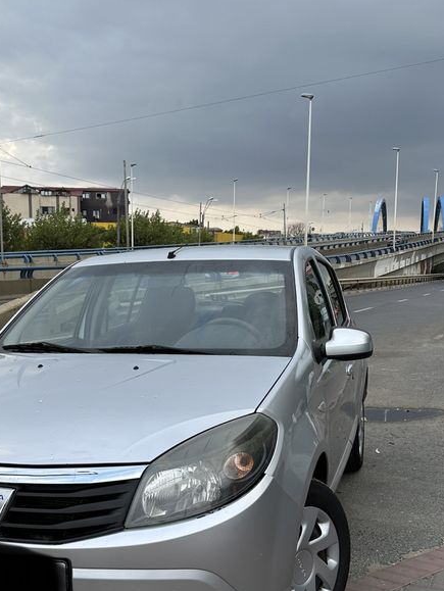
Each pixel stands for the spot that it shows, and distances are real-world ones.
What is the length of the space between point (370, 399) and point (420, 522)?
14.1 ft

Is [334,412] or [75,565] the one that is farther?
[334,412]

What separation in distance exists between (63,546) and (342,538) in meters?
1.35

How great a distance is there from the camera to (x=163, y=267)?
4.24 meters

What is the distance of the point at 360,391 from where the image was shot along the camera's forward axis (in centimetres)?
546

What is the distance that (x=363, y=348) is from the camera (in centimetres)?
361

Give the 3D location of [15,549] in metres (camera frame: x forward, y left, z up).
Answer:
(2.30, 0.66, -0.82)

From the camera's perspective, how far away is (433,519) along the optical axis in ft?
15.6

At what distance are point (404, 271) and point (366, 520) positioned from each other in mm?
74467

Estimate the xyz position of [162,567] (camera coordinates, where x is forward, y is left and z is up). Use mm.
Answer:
(2286, 185, -859)

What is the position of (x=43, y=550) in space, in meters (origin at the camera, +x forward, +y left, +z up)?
(2.29, 0.57, -0.81)

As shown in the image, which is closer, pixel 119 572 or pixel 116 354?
pixel 119 572

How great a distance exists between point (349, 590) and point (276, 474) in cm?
137

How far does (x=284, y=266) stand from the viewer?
13.6ft

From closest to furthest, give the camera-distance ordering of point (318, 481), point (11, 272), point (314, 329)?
point (318, 481)
point (314, 329)
point (11, 272)

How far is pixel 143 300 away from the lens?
4003 millimetres

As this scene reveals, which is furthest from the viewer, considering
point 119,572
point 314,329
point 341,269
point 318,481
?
point 341,269

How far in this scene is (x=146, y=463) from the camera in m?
2.39

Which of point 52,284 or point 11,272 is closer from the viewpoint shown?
point 52,284

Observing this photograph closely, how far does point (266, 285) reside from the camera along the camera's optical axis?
13.0ft

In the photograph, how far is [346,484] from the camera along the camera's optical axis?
5.43 meters

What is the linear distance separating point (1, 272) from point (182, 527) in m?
26.2

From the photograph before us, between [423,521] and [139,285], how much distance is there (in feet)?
7.72
